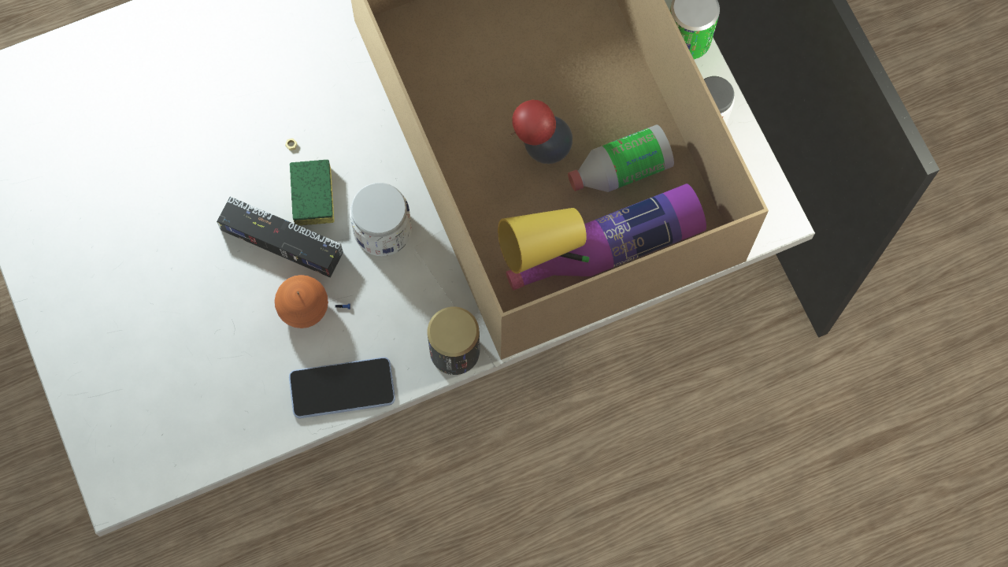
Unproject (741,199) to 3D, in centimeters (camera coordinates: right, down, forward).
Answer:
(34.1, -12.0, 239.7)

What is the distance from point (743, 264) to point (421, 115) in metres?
0.545

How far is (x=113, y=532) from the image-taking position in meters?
3.150

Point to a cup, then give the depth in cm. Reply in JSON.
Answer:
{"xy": [539, 237], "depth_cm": 234.8}

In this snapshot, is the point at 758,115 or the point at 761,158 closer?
the point at 761,158

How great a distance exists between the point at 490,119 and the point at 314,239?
0.336m

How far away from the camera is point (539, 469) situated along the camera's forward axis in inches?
125.66

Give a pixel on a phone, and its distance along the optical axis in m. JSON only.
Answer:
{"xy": [342, 387], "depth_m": 2.444}

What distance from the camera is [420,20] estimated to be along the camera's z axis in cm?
263.3

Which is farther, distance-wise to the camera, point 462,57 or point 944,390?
point 944,390

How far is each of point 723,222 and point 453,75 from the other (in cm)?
47.8

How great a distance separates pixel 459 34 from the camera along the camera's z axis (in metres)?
2.626

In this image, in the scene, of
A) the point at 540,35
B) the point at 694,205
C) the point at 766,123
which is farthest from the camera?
the point at 766,123

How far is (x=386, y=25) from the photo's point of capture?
8.627 feet

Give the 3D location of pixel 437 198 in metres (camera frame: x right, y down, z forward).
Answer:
(-0.098, -0.126, 2.457)

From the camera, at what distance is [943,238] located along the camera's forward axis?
3340 mm

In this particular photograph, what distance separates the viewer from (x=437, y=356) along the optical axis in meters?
2.387

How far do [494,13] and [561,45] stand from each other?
118 mm

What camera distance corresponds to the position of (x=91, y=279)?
250.2 cm
